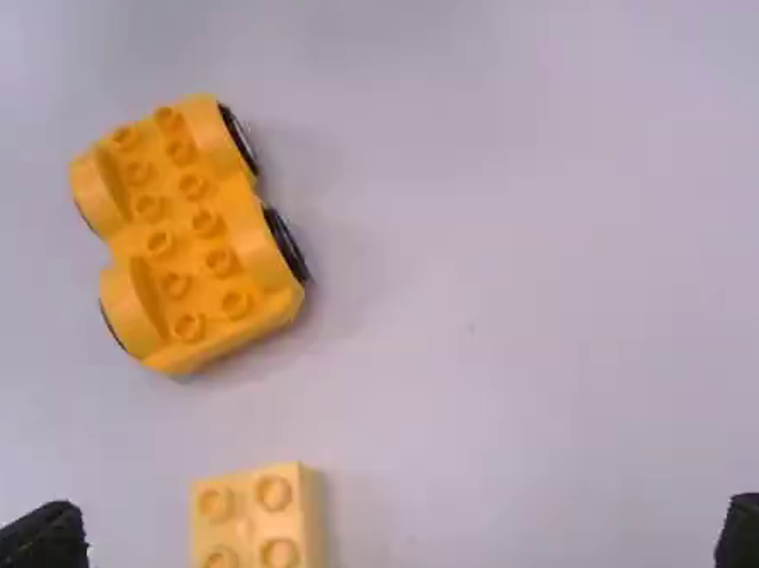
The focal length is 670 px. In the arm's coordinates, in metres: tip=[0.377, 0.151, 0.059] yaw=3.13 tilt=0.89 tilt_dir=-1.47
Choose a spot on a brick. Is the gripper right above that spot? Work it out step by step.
Brick: pixel (262, 560)
Spot straight below the gripper: (456, 564)
Gap right in the image ~ -0.048 m
Gap up in the image ~ 0.000 m
Image right, in the arm's axes = (cos(yaw), sin(yaw)) = (cos(3.13), sin(3.13)) = (-1.000, 0.012)
Image up, in the arm's axes = (-sin(yaw), cos(yaw)) = (-0.012, -1.000)
Move = gap right * image right + gap up * image up = -0.048 * (-1.000, 0.012) + 0.000 * (-0.012, -1.000) = (0.048, -0.001) m
Goal = tip + move = (0.377, 0.151) + (0.048, -0.001) = (0.425, 0.150) m
Distance to move = sqrt(0.048**2 + (-0.001)**2) = 0.048 m
Lined up (within 0.02 m)? 0.048 >= 0.02, so no
